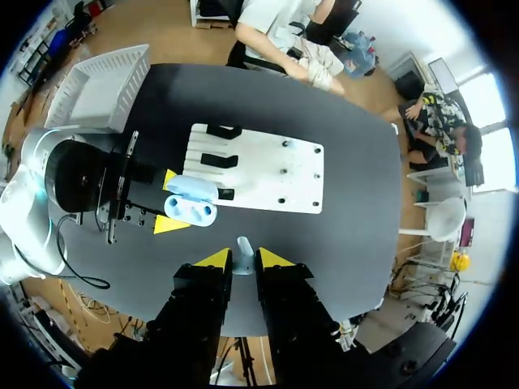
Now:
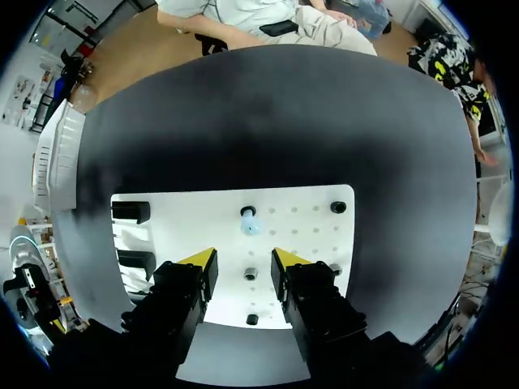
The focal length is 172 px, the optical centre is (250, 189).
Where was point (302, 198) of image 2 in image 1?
[304, 144]
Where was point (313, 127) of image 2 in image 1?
[309, 121]
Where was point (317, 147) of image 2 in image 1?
[310, 129]
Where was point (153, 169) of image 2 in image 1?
[233, 117]
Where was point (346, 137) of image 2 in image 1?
[322, 128]
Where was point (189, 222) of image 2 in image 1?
[256, 144]
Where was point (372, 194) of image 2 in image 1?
[331, 152]
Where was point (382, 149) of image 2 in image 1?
[336, 136]
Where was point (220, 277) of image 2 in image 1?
[268, 173]
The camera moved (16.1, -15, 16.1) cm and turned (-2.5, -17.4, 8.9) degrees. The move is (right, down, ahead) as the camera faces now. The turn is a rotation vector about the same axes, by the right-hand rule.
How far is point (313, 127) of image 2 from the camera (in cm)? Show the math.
Same point in image 1: (309, 121)
Lens distortion: too large to triangulate
Depth ≈ 15.5 cm
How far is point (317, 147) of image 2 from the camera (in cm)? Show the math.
Same point in image 1: (310, 129)
Lens distortion: too large to triangulate
Depth ≈ 15.4 cm
